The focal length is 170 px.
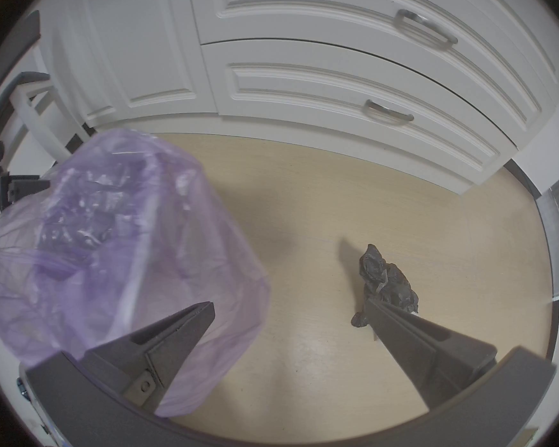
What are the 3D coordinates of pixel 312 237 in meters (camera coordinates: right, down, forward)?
(0.067, 0.029, 0.332)

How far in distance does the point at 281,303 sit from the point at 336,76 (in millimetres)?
435

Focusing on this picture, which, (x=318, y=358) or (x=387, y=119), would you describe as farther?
(x=387, y=119)

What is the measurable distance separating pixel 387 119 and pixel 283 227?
0.326m

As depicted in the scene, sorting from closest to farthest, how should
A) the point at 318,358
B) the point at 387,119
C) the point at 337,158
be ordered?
1. the point at 318,358
2. the point at 387,119
3. the point at 337,158

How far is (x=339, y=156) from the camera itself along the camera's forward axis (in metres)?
0.418

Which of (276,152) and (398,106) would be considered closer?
(398,106)

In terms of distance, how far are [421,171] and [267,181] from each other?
43.7 centimetres

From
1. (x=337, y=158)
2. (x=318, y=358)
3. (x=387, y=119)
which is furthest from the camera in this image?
(x=337, y=158)

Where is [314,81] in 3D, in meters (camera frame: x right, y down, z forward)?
(0.066, -0.275, 0.257)

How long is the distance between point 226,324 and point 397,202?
47.3 centimetres

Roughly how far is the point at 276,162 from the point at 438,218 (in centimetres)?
47.5

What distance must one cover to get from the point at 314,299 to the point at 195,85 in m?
0.542

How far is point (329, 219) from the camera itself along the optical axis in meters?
0.347

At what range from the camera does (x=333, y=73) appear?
232 millimetres

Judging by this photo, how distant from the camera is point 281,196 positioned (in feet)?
1.217

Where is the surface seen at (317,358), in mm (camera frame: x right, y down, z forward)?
(66, 240, 241)

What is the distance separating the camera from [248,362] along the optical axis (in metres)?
0.239

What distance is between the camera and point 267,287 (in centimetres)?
29.4

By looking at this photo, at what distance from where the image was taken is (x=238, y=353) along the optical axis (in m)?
0.245

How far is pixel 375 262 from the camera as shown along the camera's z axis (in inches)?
8.50

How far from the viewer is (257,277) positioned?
299 mm

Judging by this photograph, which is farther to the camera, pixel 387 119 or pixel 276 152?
pixel 276 152
